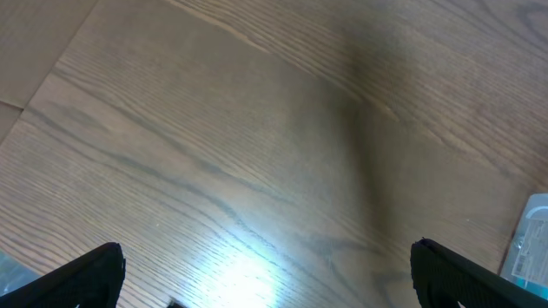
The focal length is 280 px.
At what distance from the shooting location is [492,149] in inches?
16.33

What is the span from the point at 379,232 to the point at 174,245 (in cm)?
29.4

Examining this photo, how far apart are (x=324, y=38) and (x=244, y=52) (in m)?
0.129

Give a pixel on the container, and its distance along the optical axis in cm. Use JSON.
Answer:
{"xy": [531, 240], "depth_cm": 38.4}

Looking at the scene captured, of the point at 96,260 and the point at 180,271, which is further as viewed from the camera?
the point at 180,271

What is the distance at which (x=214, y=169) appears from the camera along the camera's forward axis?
41.9cm

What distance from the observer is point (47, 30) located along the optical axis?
0.456m

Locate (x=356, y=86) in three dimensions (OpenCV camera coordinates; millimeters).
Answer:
(128, -105, 435)

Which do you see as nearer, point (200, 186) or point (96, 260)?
point (96, 260)

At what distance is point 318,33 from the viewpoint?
45.0cm

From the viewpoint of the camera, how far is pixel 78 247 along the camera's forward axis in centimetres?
40.6

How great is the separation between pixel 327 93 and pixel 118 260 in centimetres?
38.8

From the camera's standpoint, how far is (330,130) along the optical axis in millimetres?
425

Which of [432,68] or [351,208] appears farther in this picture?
[432,68]

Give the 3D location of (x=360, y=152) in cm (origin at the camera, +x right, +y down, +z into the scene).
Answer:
(13.0, -0.3, 41.9)

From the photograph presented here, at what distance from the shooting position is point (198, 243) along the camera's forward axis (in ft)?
1.326

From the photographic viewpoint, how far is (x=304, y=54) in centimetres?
44.5

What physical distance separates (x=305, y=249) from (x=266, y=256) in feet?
0.185
